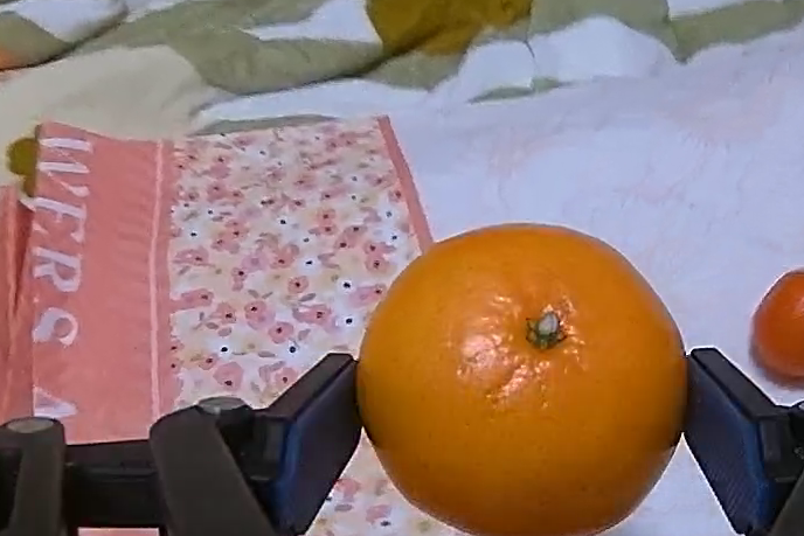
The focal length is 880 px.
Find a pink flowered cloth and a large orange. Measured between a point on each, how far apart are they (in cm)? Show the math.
Pink flowered cloth: pixel (154, 278), depth ~ 33.7 cm
Large orange: pixel (518, 362), depth ~ 13.0 cm
Gap across the image ~ 15.3 cm
Depth gap = 33.7 - 13.0 = 20.7 cm
Distance = sqrt(gap across the image**2 + depth gap**2) = sqrt(15.3**2 + 20.7**2) = 25.7 cm
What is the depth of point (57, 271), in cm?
33.2
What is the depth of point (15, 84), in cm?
67.1
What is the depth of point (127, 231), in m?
0.359
